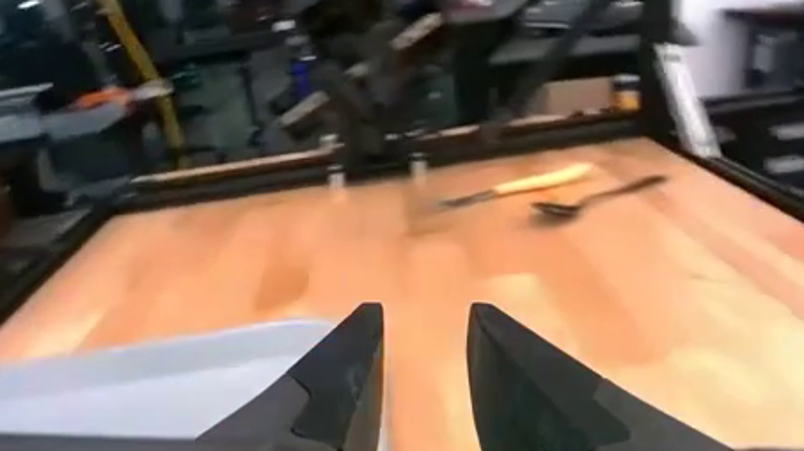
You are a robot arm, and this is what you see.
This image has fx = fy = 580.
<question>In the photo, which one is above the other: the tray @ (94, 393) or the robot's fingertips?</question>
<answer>The robot's fingertips</answer>
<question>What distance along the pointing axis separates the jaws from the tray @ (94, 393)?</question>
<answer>Around 25.6 centimeters</answer>
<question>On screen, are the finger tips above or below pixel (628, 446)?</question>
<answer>Above</answer>
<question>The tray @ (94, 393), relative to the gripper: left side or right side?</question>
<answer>Left</answer>
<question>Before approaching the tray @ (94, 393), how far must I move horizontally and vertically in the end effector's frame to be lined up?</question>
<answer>Left 21.5 centimeters and down 20.4 centimeters</answer>
